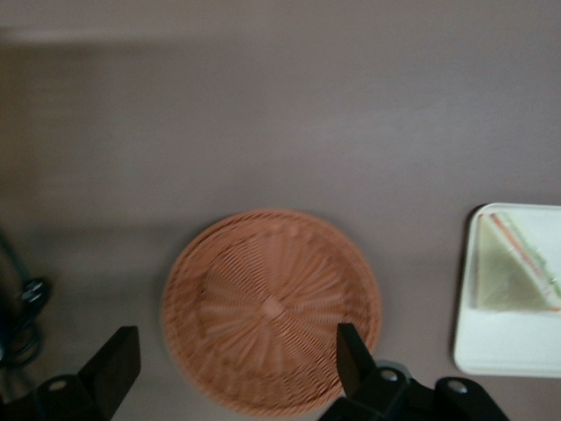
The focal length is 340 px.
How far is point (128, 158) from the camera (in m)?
0.48
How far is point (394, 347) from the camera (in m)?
0.52
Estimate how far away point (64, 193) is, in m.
0.48
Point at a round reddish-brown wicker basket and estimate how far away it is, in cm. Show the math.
Position in the image: (261, 288)
Edge pixels: (208, 394), (331, 225)
Apparent size = sqrt((331 - 208)^2 + (394 - 225)^2) = 209 px
Actual size: about 29.2 cm
Depth = focal length * actual size / apparent size = 340 * 29.2 / 209 = 47.5 cm
